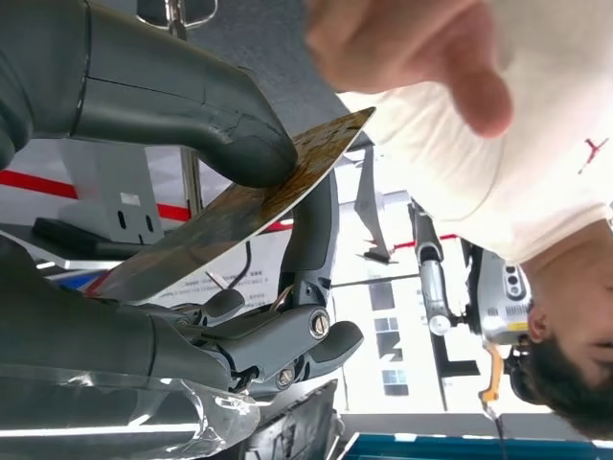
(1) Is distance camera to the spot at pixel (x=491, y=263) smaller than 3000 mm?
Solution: Yes
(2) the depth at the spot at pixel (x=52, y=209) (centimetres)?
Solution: 97.4 cm
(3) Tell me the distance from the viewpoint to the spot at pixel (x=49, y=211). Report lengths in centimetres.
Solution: 97.3 cm
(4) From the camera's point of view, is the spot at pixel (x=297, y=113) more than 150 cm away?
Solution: Yes
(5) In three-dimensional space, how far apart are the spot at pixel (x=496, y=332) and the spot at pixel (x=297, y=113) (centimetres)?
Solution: 186.8 cm
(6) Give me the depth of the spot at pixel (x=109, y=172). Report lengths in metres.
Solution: 1.013 m
